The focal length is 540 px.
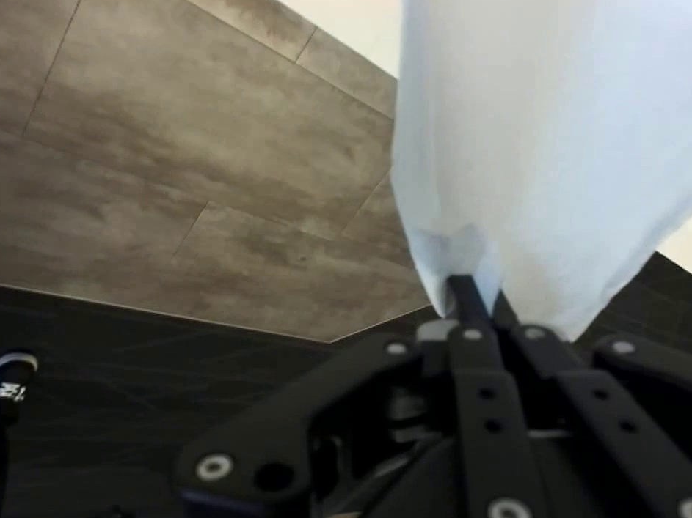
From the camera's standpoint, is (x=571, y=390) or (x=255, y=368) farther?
(x=255, y=368)

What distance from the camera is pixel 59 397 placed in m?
2.003

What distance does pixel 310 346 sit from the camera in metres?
2.303

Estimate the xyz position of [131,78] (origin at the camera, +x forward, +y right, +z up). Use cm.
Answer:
(131.4, -50.8, 43.1)

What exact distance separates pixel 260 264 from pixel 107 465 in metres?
1.255

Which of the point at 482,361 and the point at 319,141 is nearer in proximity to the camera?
the point at 482,361

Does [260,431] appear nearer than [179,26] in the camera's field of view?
Yes

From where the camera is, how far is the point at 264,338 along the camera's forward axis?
85.32 inches

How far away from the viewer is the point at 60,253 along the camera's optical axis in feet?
5.200

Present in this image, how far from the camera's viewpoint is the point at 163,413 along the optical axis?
2.278 metres

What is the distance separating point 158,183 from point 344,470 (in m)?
1.533

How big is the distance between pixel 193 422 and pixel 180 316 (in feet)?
2.307

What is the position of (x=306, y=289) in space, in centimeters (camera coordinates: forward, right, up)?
(204.2, -14.8, -11.4)

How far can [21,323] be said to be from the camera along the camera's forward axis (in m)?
1.718

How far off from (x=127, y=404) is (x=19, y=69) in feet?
4.499

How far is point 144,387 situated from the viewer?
2.126m

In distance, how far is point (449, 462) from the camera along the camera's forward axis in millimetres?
87
